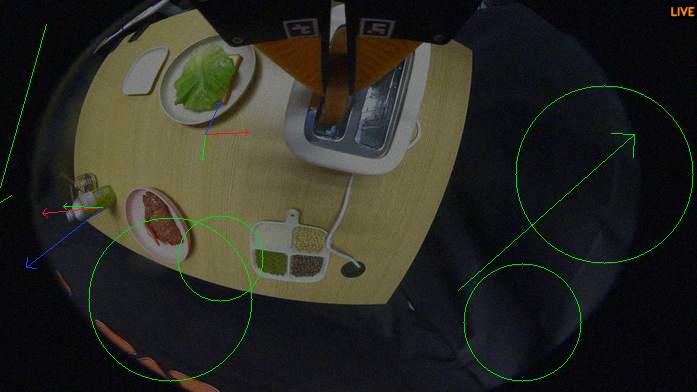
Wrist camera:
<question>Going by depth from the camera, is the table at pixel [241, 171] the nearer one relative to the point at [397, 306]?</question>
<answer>yes</answer>
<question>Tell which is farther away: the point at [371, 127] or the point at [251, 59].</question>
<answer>Looks like the point at [251, 59].</answer>
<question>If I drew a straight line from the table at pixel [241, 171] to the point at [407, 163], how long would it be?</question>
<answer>About 304 millimetres, straight-line.</answer>
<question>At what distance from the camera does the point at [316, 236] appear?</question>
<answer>Its depth is about 392 millimetres.</answer>
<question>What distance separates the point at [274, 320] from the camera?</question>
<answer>497 millimetres.</answer>
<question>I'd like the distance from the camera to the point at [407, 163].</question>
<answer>About 378 millimetres from the camera.</answer>
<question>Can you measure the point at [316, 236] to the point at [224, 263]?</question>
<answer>I'd say 249 millimetres.</answer>
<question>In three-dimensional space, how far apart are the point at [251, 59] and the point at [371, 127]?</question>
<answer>Roughly 259 millimetres in a straight line.</answer>
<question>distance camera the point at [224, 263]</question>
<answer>Around 408 millimetres.</answer>
